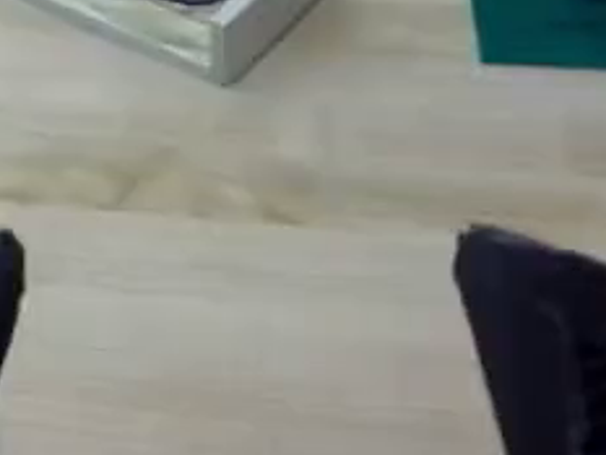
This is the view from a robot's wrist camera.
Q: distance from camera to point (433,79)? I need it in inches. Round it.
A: 21
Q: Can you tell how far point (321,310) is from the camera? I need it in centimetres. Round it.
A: 42
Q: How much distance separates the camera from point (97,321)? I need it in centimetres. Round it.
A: 40
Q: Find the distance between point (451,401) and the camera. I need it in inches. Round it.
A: 15
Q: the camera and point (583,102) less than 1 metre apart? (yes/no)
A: Yes
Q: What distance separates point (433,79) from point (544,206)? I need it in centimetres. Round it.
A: 10
